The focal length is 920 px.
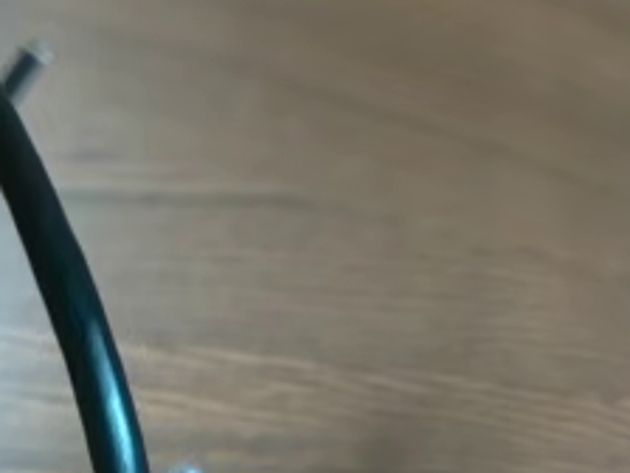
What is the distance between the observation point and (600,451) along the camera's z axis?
0.85m

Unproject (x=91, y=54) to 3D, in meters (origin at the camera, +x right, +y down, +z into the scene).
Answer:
(-0.151, -0.122, 0.597)

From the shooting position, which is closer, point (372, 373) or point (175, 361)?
point (175, 361)

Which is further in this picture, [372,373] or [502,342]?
[502,342]

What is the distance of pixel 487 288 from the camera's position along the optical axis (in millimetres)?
796

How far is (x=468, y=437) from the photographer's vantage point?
0.75m

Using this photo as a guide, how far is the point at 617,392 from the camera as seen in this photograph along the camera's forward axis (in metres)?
0.88

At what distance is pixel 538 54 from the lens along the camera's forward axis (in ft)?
2.92

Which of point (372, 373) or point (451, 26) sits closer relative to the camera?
point (372, 373)

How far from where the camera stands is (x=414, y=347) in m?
0.73

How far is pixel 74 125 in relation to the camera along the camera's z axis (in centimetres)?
58.1

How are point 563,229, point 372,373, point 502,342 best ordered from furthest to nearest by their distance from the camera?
1. point 563,229
2. point 502,342
3. point 372,373

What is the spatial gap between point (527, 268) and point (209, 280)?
0.32 meters

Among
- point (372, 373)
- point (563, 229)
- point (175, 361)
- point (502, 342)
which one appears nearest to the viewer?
point (175, 361)

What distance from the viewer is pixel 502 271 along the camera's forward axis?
2.658ft

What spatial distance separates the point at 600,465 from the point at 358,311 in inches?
11.40

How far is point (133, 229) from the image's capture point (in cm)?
59.6

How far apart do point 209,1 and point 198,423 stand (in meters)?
0.30

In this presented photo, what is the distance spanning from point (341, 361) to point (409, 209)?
5.62 inches

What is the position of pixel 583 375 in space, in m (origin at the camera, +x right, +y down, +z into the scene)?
(0.227, 0.121, 0.850)

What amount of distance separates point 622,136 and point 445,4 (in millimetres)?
245

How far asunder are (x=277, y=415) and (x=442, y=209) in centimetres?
23.8

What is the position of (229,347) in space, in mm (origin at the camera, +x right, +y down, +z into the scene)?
(-61, 76, 627)
